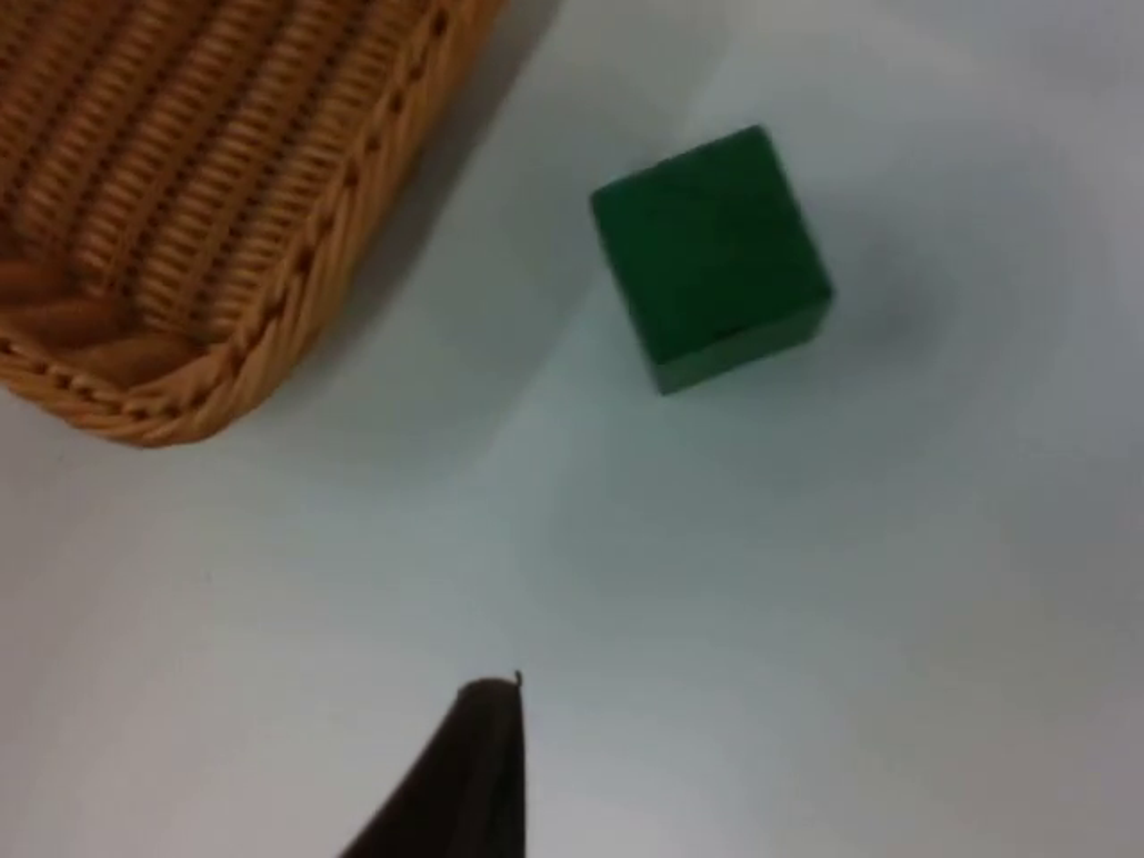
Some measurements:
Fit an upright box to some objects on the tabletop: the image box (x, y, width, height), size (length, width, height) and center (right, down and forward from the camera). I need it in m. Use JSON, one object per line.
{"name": "green cube", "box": [592, 127, 241, 266], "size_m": [0.051, 0.048, 0.050], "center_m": [0.037, -0.041, 0.300]}

